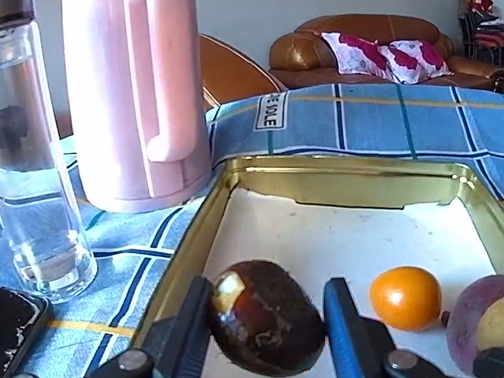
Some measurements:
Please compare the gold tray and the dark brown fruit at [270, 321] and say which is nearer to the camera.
The dark brown fruit.
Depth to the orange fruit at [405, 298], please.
Looks like 17.9 cm.
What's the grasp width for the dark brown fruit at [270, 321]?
About 3.0 cm.
